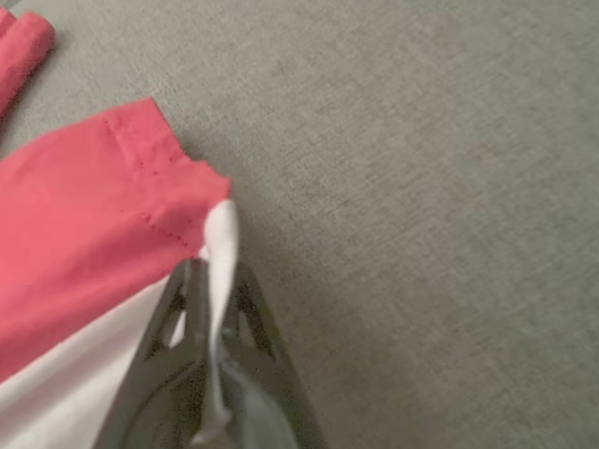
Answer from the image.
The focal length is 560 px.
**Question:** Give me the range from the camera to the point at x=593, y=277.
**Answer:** 133 mm

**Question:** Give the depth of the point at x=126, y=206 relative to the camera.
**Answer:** 161 mm

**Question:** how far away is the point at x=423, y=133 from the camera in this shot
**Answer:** 165 mm

